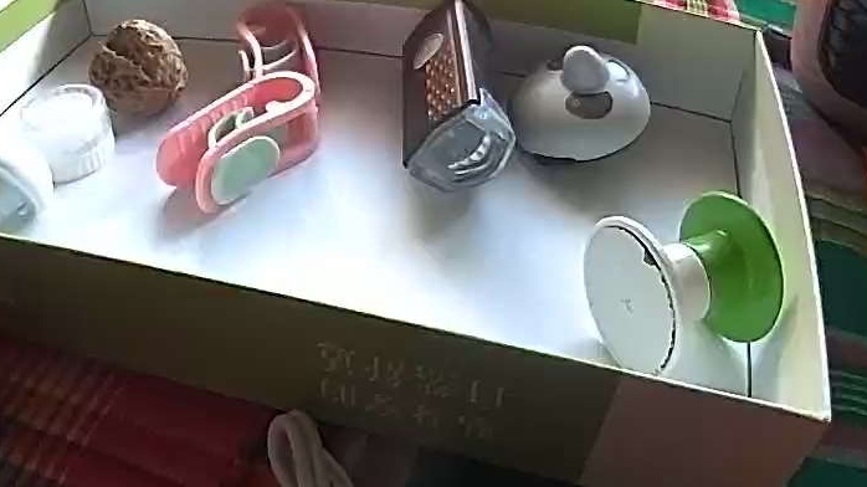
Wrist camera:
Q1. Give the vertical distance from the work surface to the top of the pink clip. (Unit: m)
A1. 0.020 m

